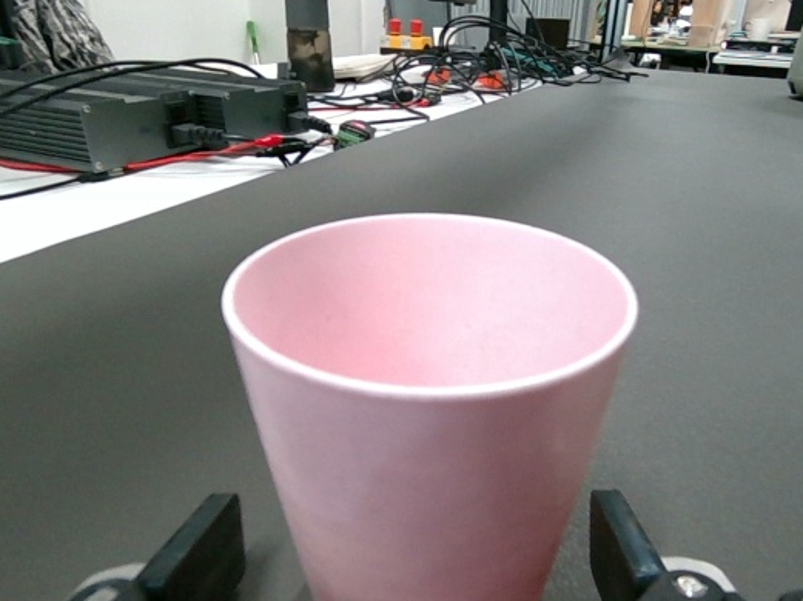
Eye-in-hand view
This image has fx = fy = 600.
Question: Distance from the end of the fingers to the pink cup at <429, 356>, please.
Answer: around 0.051 meters

